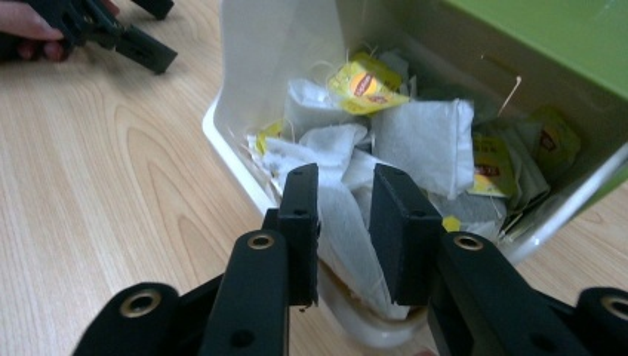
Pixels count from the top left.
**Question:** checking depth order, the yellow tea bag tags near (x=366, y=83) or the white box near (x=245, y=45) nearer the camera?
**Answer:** white box

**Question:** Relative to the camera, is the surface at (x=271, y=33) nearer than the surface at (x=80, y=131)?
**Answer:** yes

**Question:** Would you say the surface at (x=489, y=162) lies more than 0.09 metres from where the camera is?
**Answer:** yes

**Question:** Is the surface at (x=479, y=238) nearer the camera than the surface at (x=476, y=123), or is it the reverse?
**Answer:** surface at (x=479, y=238)

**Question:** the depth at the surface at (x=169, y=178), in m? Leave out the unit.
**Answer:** 0.209

